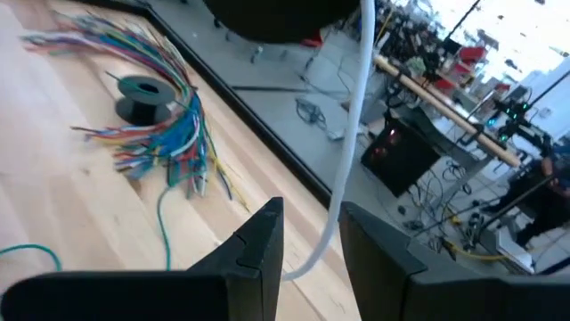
Prompt: Someone behind the camera is looking at the small black spool located at (x=141, y=108). Which way should they turn their head to see the black frame rail located at (x=317, y=184), left or right?
Response: right

Prompt: Suppose the black frame rail located at (x=317, y=184) gets carried past the small black spool located at (x=141, y=108) to its far side. Would it go left or right across the image?
Response: left

